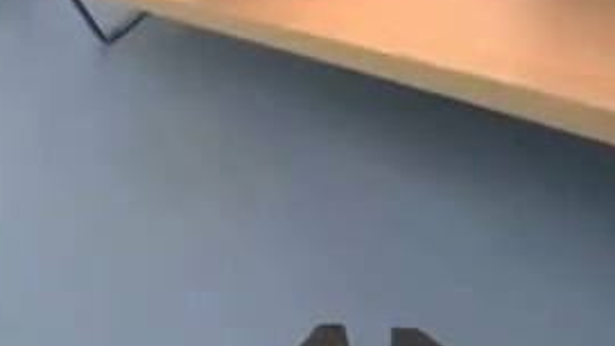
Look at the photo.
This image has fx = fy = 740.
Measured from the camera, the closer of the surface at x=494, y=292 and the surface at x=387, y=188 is the surface at x=494, y=292.
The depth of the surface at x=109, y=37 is 413 millimetres.
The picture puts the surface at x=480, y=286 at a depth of 201 millimetres.
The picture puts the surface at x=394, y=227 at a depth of 228 millimetres.
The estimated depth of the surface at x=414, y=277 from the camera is 211 millimetres.
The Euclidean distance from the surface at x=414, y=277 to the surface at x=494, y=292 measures 24 millimetres.
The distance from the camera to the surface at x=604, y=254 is 194 millimetres.
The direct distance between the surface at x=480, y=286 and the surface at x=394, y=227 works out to 37 millimetres.
